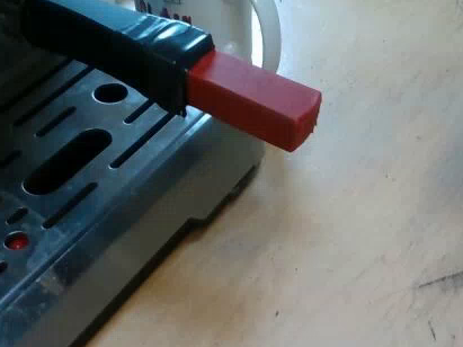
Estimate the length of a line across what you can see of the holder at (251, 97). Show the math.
Actual span ≈ 3.0 cm
Edges: (147, 96), (184, 23)
Span in the image = √((184 − 147)² + (96 − 23)²) = 82 px
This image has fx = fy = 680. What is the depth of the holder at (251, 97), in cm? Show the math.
Distance from the camera = focal length × actual span ÷ span in the image = 680 × 3.0 ÷ 82 = 24.9 cm
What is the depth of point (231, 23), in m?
0.46
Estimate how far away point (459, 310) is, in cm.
38.0
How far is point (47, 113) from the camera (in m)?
0.37
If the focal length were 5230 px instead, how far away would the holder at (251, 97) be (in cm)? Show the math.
Distance from the camera = focal length × actual span ÷ span in the image = 5230 × 3.0 ÷ 82 = 191.3 cm
